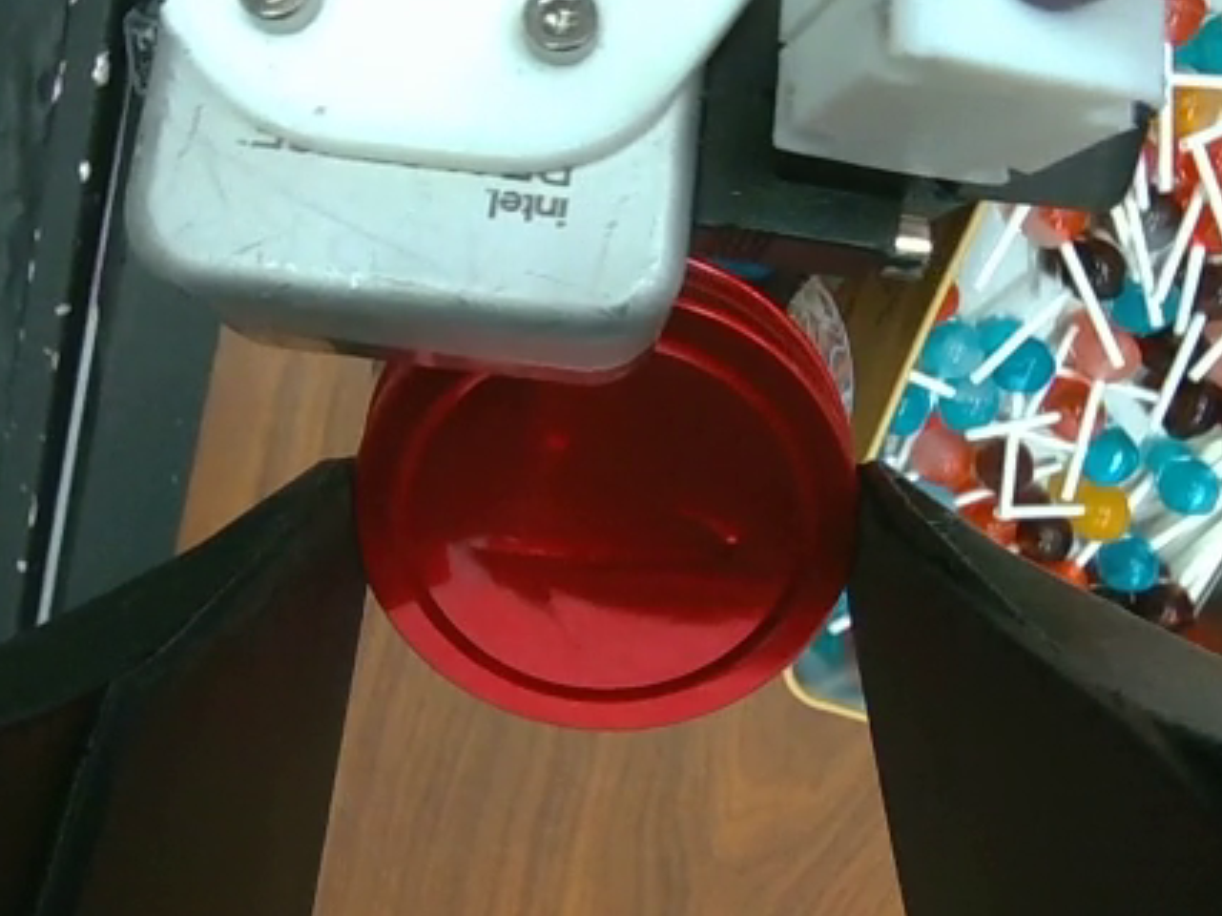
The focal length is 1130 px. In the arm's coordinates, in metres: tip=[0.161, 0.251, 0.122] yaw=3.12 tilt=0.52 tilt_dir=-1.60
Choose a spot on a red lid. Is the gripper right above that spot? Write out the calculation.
Red lid: pixel (613, 553)
Spot straight below the gripper: (604, 485)
Gap right in the picture ≈ 0.001 m
Gap up in the picture ≈ -0.003 m
Picture right, in the arm's axes = (cos(yaw), sin(yaw)) = (cos(3.12), sin(3.12)) = (-1.000, 0.022)
Picture up, in the arm's axes = (-sin(yaw), cos(yaw)) = (-0.022, -1.000)
Move = gap right · picture right + gap up · picture up = 0.001 · (-1.000, 0.022) + (-0.003) · (-0.022, -1.000) = (-0.001, 0.003) m
New position = tip + move = (0.161, 0.251) + (-0.001, 0.003) = (0.160, 0.254) m
Distance to move = √((-0.001)² + 0.003²) = 0.003 m
Lined up (within 0.02 m)? 0.003 < 0.02, so yes
